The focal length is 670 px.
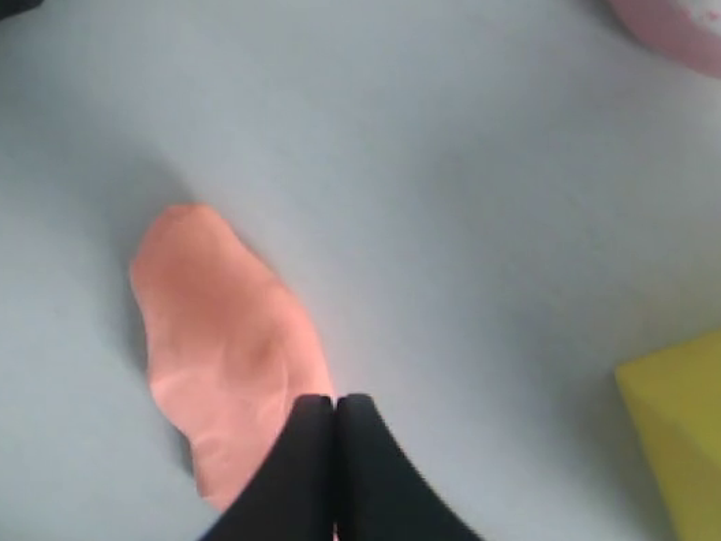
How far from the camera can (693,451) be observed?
119 mm

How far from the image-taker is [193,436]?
5.95 inches

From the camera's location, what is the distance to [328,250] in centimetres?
15.0

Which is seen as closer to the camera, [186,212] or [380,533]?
[380,533]

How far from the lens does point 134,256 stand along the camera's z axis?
0.146 meters

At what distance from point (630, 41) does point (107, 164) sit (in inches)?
4.49

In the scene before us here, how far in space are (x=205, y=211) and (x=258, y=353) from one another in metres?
0.032

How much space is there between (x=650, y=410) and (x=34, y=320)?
5.29 inches

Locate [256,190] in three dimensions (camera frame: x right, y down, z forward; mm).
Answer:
(-23, -18, 148)

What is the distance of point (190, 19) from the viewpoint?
0.142 metres

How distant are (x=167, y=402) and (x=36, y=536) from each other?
0.053 meters

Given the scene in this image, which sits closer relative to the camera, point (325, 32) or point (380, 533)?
point (380, 533)

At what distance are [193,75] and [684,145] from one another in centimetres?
10.5

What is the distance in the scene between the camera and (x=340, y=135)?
14.5 centimetres

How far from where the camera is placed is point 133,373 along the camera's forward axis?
15.6 cm

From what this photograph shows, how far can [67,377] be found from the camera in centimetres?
15.7

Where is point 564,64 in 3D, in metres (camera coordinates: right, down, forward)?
(0.042, -0.043, 0.142)

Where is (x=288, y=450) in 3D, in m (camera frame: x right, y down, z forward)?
(-0.010, 0.025, 0.094)

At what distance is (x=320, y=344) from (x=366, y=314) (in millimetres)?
13

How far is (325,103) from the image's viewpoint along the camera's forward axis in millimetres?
144
